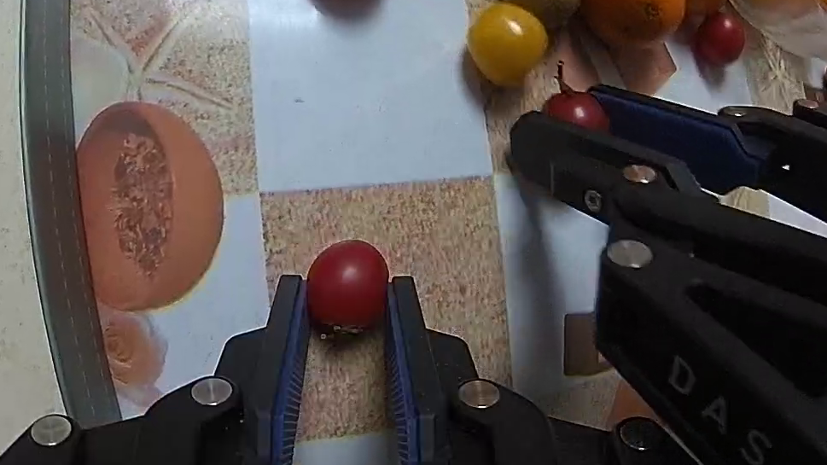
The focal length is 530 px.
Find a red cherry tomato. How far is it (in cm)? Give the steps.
Pixel: (346, 284)
Endpoints: (347, 240), (347, 335)
Apparent span = 335 - 240 = 95 px
Physical span ≈ 2.3 cm
Depth = focal length * physical span / apparent span = 530 * 2.3 / 95 = 12.8 cm
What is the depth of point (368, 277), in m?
0.119
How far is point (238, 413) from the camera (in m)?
0.077
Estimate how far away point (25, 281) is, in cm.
11.6
